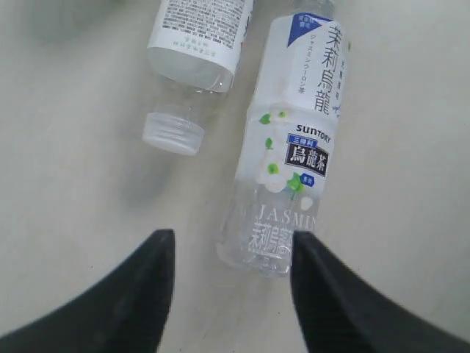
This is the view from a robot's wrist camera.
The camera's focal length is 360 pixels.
**Question:** What is the current distance between the fingertips and the jasmine bottle seen at (294,147)? Tell me briefly.
**Answer:** About 11.9 cm from the jasmine bottle seen at (294,147).

